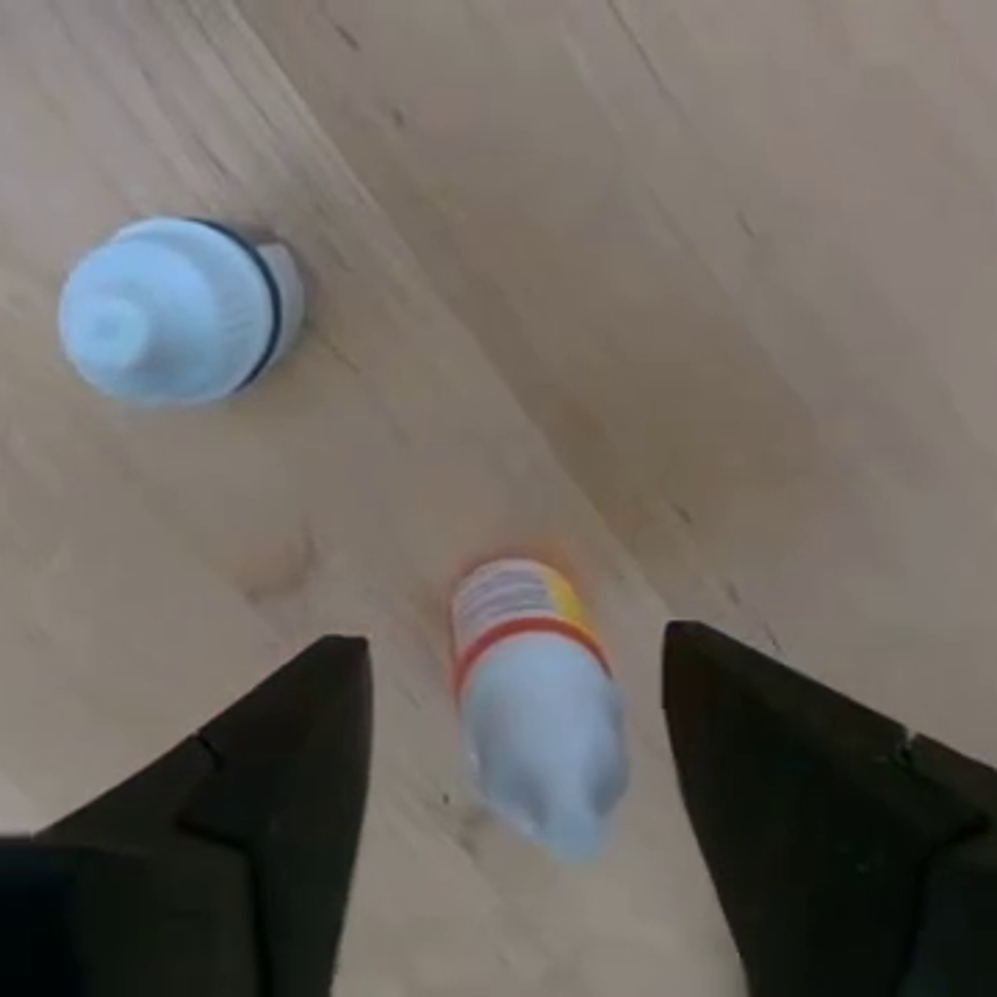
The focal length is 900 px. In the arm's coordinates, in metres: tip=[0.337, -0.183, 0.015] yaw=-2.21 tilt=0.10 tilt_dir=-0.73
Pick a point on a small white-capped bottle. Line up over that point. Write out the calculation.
Small white-capped bottle: pixel (535, 690)
Where the gripper would land: (513, 653)
Error right in the picture ≈ 0.001 m
Error up in the picture ≈ 0.002 m
Picture right, in the arm's axes = (cos(yaw), sin(yaw)) = (cos(-2.21), sin(-2.21)) = (-0.597, -0.803)
Picture up, in the arm's axes = (-sin(yaw), cos(yaw)) = (0.803, -0.597)
Move = error right × picture right + error up × picture up = 0.001 × (-0.597, -0.803) + 0.002 × (0.803, -0.597) = (0.001, -0.002) m
New position = tip + move = (0.337, -0.183) + (0.001, -0.002) = (0.338, -0.185) m
Length of the move = √(0.001² + (-0.002)²) = 0.002 m
Lined up before the move (within 0.02 m)? 0.002 < 0.02, so yes
